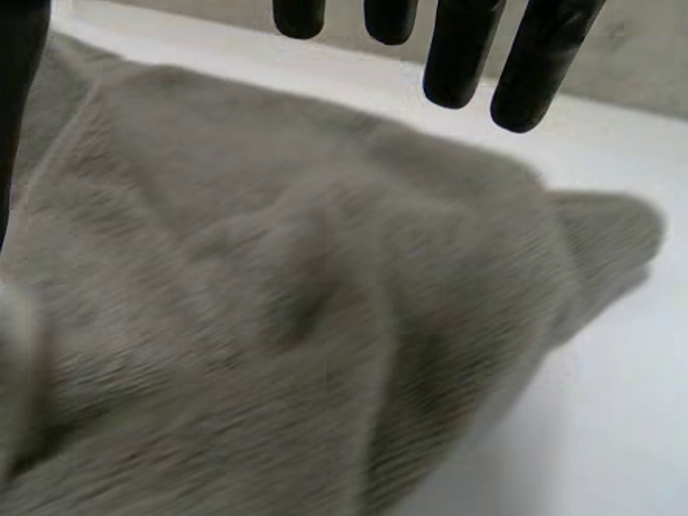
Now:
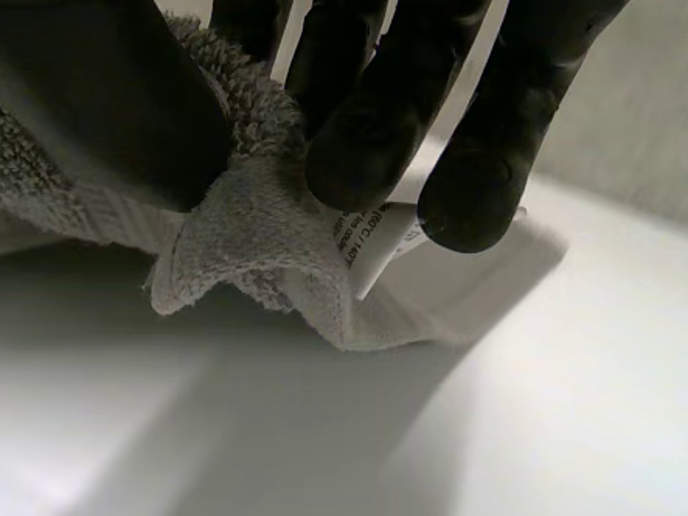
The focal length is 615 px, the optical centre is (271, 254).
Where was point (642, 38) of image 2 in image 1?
out of view
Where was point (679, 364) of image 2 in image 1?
out of view
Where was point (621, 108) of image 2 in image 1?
out of view
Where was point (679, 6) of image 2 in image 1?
out of view
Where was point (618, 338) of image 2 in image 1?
out of view
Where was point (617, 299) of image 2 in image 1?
out of view
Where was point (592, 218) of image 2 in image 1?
out of view
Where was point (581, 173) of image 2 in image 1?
out of view
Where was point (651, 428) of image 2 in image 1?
out of view
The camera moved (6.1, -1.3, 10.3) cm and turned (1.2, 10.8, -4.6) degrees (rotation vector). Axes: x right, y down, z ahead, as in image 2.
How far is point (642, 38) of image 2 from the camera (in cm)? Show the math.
In image 1: out of view, so can't triangulate
Depth by eye ≈ 52.5 cm
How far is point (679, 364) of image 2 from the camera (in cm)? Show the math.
In image 1: out of view, so can't triangulate
Depth by eye ≈ 31.4 cm
